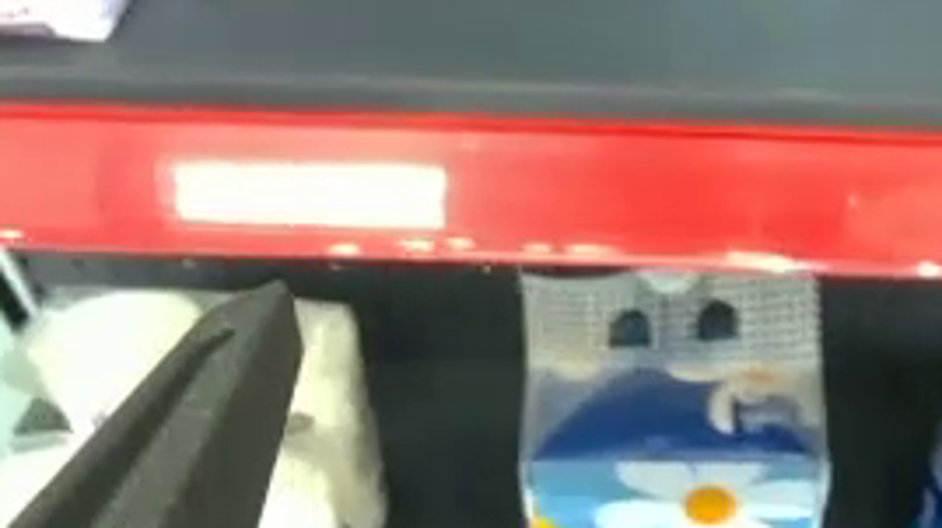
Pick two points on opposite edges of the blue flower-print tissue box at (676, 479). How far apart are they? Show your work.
Actual size ≈ 13.1 cm
Edge pixels: (523, 479), (828, 479)
Apparent size = 828 - 523 = 305 px
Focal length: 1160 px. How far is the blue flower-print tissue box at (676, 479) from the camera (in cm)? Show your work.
Depth = focal length * actual size / apparent size = 1160 * 13.1 / 305 = 49.8 cm
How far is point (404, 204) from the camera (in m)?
0.31
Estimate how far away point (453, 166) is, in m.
0.31
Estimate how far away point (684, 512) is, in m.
0.52
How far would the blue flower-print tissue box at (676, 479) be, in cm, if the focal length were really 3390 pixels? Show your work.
Depth = focal length * actual size / apparent size = 3390 * 13.1 / 305 = 145.6 cm
